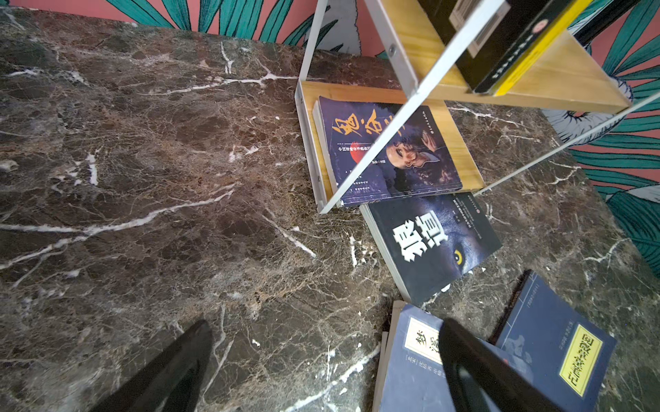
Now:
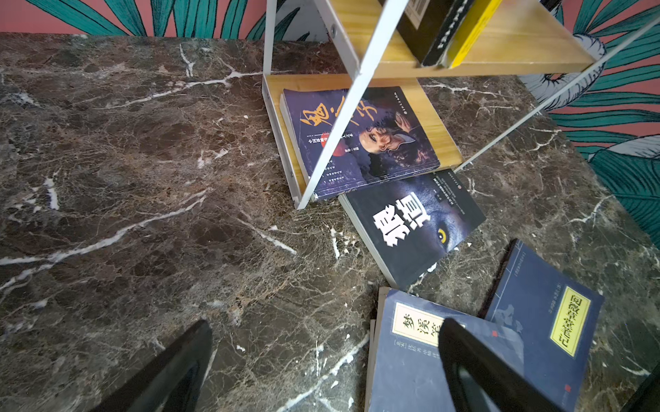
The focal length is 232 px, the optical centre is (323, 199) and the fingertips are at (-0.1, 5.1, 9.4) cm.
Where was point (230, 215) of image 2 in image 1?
[256, 210]
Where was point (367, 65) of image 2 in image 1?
[425, 85]
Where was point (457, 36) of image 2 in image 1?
[511, 69]
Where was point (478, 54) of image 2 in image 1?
[522, 86]
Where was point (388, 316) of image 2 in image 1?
[402, 330]
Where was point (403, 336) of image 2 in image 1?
[415, 353]
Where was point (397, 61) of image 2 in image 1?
[451, 85]
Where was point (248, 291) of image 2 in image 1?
[267, 287]
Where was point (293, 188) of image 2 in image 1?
[318, 192]
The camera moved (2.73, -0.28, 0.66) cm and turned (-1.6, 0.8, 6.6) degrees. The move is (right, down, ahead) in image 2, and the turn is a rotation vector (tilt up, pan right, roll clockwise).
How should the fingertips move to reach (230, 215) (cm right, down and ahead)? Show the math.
Same point in image 1: (256, 210)
Lens distortion: small
With the camera's turn undone = (256, 210) rotated by (1.6, -0.8, -6.6) degrees = (254, 211)
Shift in x = 254 - 230 = 24 px
Pixels from centre = 254 - 323 = -69 px
Depth = (focal length * move right - pixels from centre * move ahead) / shift = (232 * 2.73 - (-69) * 0.66) / 24 = (633.36 - (-45.54)) / 24 = 678.9 / 24 = 28.3 cm
Right of the camera ~ -11.2 cm
Down from the camera ~ 1.8 cm
From the fingertips = (right, down, depth) - fingertips = (-11.2, 1.8, 28.3) - (-0.1, 5.1, 9.4) = (-11.1, -3.3, 18.9) cm
Would closing now pinch that exact spot? no
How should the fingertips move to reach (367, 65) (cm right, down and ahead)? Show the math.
Same point in image 1: (425, 85)
Lens distortion: small
With the camera's turn undone = (425, 85) rotated by (1.6, -0.8, -6.6) degrees = (408, 67)
Shift in x = 408 - 367 = 41 px
Pixels from centre = 408 - 323 = 85 px
Depth = (focal length * move right - pixels from centre * move ahead) / shift = (232 * 2.73 - 85 * 0.66) / 41 = (633.36 - 56.1) / 41 = 577.26 / 41 = 14.1 cm
Right of the camera ~ 2.7 cm
Down from the camera ~ -7.6 cm
From the fingertips = (right, down, depth) - fingertips = (2.7, -7.6, 14.1) - (-0.1, 5.1, 9.4) = (2.8, -12.7, 4.7) cm
Would closing now pinch that exact spot? no
